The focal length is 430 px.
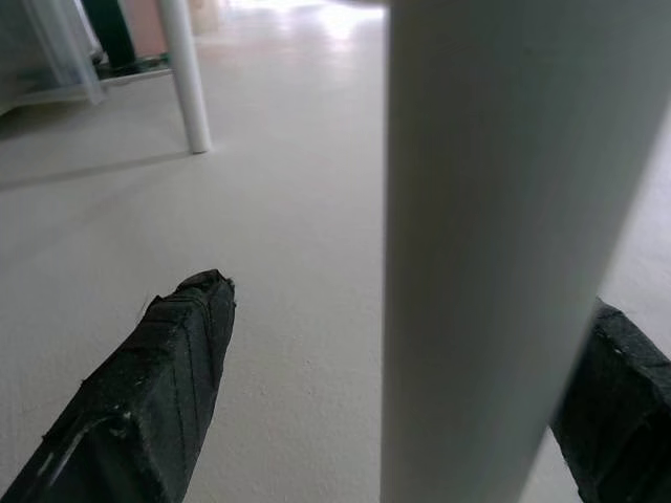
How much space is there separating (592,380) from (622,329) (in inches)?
0.40

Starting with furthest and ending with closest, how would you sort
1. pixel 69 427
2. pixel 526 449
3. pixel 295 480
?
pixel 295 480 → pixel 526 449 → pixel 69 427

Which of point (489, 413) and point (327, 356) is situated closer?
point (489, 413)

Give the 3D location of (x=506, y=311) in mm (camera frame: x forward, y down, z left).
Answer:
(65, 10, -26)

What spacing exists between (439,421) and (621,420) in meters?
0.028

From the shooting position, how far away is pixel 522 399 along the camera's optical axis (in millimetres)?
75

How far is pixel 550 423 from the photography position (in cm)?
8.0

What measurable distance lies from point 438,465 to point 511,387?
2.4 centimetres

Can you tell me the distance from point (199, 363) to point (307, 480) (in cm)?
11.9

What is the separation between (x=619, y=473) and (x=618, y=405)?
11 millimetres

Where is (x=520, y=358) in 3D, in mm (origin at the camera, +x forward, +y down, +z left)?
(70, 19, -30)

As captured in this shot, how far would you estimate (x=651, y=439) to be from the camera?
6.2 centimetres

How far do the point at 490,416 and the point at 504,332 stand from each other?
0.060ft

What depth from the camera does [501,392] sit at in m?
0.073

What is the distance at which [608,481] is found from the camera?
7.0 centimetres

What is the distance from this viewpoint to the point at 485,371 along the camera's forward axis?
0.070 m

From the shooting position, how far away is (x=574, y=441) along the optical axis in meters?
0.076

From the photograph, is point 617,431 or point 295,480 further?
point 295,480

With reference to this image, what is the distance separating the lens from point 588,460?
7.4 cm

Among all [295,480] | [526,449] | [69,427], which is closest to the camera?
[69,427]

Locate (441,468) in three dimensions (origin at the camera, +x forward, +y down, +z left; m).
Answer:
(0.083, 0.044, -0.020)

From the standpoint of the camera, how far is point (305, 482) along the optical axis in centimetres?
17.2

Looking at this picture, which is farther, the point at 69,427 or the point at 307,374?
the point at 307,374
